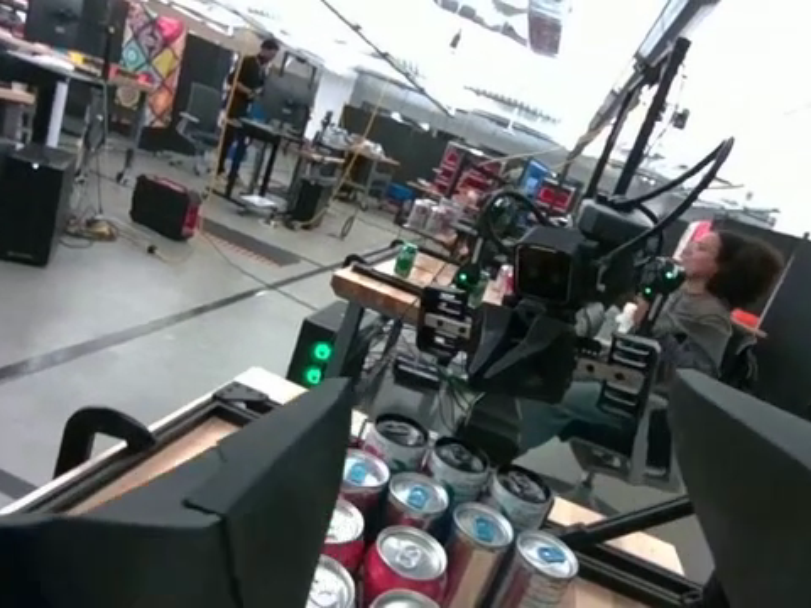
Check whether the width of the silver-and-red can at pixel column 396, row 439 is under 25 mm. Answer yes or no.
no

